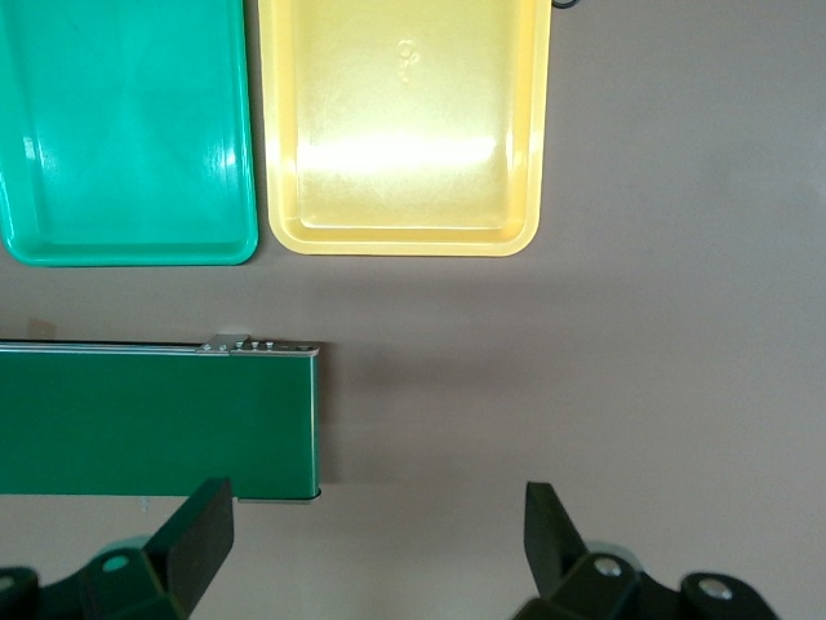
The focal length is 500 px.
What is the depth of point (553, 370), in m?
0.549
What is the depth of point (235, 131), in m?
0.494
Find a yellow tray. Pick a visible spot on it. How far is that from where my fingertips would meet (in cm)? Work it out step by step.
Where the fingertips would meet: pixel (383, 494), depth ≈ 16.4 cm
Yellow tray: pixel (405, 106), depth ≈ 49.2 cm
Ahead = object depth - fingertip depth = 49.2 - 16.4 = 32.8 cm
Right of the fingertips ≈ 0.1 cm
Down from the fingertips ≈ -26.3 cm
Straight-line distance = √(ahead² + right² + down²) = √(32.8² + 0.1² + (-26.3)²) = 42.0 cm
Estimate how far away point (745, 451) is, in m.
0.572
